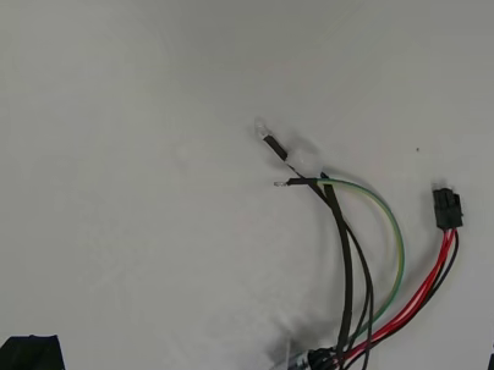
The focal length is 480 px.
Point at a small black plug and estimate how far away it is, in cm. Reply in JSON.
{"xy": [446, 209], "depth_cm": 31.1}
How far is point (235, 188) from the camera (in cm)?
31.0
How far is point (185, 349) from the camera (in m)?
0.308
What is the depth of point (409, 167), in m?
0.317
